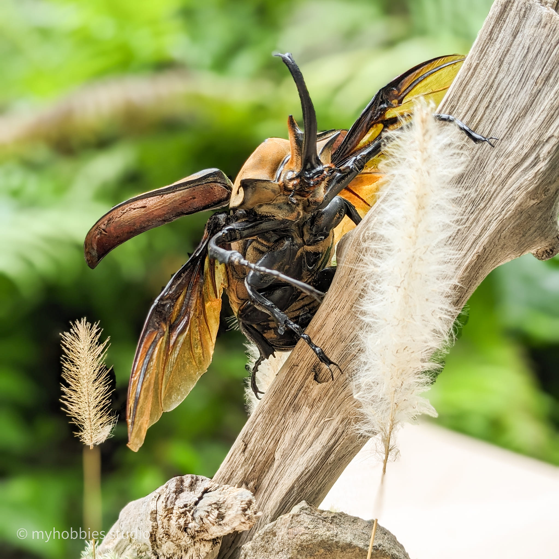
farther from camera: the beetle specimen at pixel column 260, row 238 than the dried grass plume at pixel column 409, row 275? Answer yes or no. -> Yes
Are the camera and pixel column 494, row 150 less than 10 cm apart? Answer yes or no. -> No
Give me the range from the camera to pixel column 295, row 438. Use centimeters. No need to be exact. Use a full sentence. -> In this image, the depth of pixel column 295, row 438 is roughly 28 cm.
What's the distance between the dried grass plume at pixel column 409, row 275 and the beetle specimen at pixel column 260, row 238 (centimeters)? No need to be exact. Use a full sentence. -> The real-world distance between the dried grass plume at pixel column 409, row 275 and the beetle specimen at pixel column 260, row 238 is approximately 6 cm.
